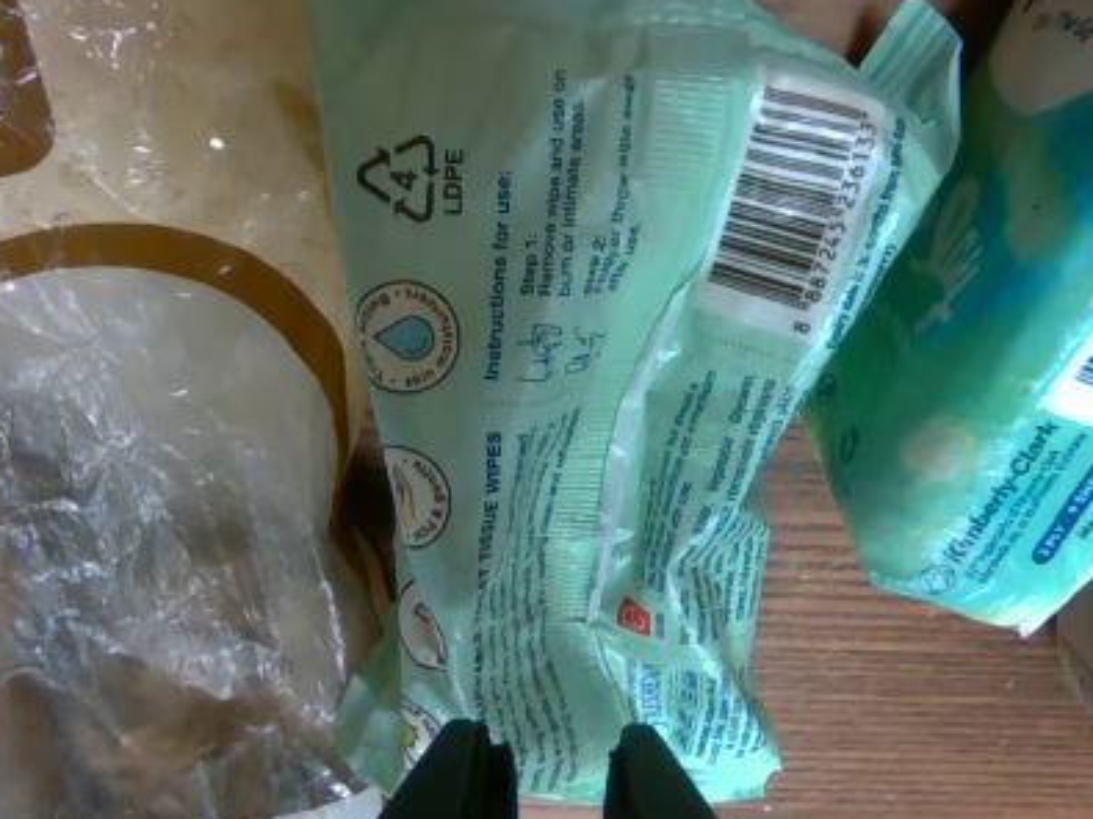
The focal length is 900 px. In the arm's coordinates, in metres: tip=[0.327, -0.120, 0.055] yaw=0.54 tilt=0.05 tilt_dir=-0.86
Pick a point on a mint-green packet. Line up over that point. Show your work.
Mint-green packet: pixel (635, 183)
Where the gripper would land: (539, 676)
Offset right in the image ≈ 0.010 m
Offset up in the image ≈ 0.055 m
Image right, in the arm's axes = (cos(yaw), sin(yaw)) = (cos(0.54), sin(0.54)) = (0.858, 0.514)
Image up, in the arm's axes = (-sin(yaw), cos(yaw)) = (-0.514, 0.858)
Move = offset right × image right + offset up × image up = 0.010 × (0.858, 0.514) + 0.055 × (-0.514, 0.858) = (-0.020, 0.052) m
New position = tip + move = (0.327, -0.120) + (-0.020, 0.052) = (0.307, -0.068) m
Length of the move = √((-0.020)² + 0.052²) = 0.056 m
Already lined up (within 0.02 m)? 0.056 ≥ 0.02, so no
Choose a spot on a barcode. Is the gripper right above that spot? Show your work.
Barcode: pixel (812, 139)
Where the gripper would land: (539, 676)
Offset right in the image ≈ 0.028 m
Offset up in the image ≈ 0.059 m
Image right, in the arm's axes = (cos(yaw), sin(yaw)) = (cos(0.54), sin(0.54)) = (0.858, 0.514)
Image up, in the arm's axes = (-sin(yaw), cos(yaw)) = (-0.514, 0.858)
Move = offset right × image right + offset up × image up = 0.028 × (0.858, 0.514) + 0.059 × (-0.514, 0.858) = (-0.006, 0.065) m
New position = tip + move = (0.327, -0.120) + (-0.006, 0.065) = (0.321, -0.055) m
Length of the move = √((-0.006)² + 0.065²) = 0.065 m
Lined up (within 0.02 m)? 0.065 ≥ 0.02, so no
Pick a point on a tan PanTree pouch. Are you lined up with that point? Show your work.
Tan PanTree pouch: pixel (12, 394)
Where the gripper would land: (539, 676)
Offset right in the image ≈ -0.069 m
Offset up in the image ≈ 0.025 m
Image right, in the arm's axes = (cos(yaw), sin(yaw)) = (cos(0.54), sin(0.54)) = (0.858, 0.514)
Image up, in the arm's axes = (-sin(yaw), cos(yaw)) = (-0.514, 0.858)
Move = offset right × image right + offset up × image up = -0.069 × (0.858, 0.514) + 0.025 × (-0.514, 0.858) = (-0.072, -0.014) m
New position = tip + move = (0.327, -0.120) + (-0.072, -0.014) = (0.255, -0.134) m
Length of the move = √((-0.072)² + (-0.014)²) = 0.073 m
Lined up (within 0.02 m)? 0.073 ≥ 0.02, so no
